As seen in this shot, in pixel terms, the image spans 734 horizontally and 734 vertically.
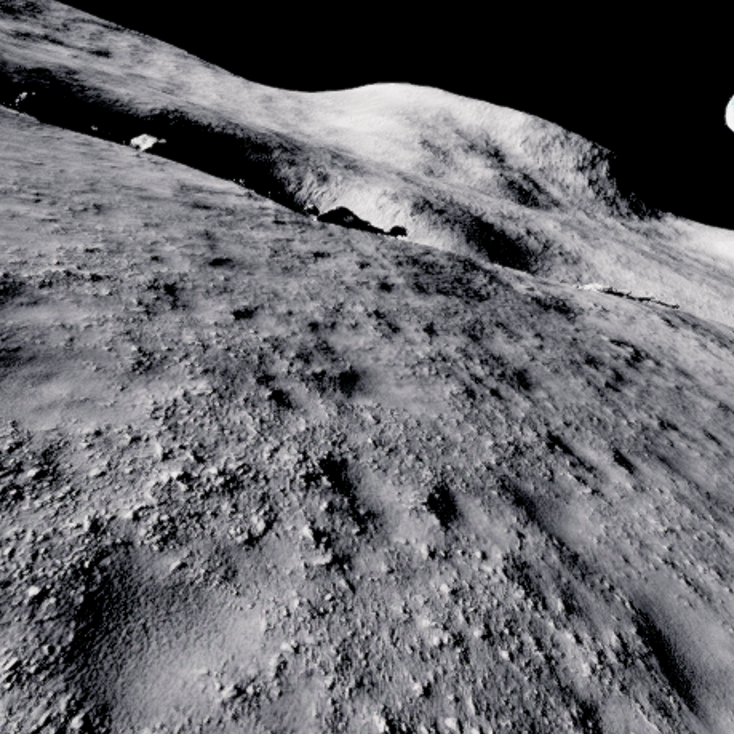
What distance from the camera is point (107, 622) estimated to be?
241 cm

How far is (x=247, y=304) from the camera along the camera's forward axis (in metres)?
7.70

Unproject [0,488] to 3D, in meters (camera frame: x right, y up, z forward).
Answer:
(-2.19, -0.73, 2.91)

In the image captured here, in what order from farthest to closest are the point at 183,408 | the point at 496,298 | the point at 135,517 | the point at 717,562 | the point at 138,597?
the point at 496,298 > the point at 717,562 > the point at 183,408 > the point at 135,517 > the point at 138,597

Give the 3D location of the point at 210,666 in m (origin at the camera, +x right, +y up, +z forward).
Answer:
(-0.77, -1.45, 2.41)

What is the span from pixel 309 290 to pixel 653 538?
6735 millimetres

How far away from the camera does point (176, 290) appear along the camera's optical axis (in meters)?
7.10

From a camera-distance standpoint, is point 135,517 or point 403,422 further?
point 403,422

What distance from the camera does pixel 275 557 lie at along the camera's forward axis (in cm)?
324

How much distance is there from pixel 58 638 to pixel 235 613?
86 cm

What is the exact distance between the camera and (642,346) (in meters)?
16.7

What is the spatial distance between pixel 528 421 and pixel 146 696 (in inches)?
254

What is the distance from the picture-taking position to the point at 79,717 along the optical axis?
1.99m

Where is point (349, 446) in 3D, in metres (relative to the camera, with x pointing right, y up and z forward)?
(-0.19, -0.78, 4.96)

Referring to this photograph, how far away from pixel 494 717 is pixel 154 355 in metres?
4.28

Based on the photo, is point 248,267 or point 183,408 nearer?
point 183,408

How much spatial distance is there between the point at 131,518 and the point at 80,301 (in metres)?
3.55

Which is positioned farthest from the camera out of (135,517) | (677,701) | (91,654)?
(677,701)

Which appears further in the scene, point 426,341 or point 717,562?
point 426,341

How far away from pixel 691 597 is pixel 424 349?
519 cm

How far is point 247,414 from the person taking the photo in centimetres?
481

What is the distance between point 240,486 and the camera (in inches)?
148

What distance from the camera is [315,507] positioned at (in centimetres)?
388
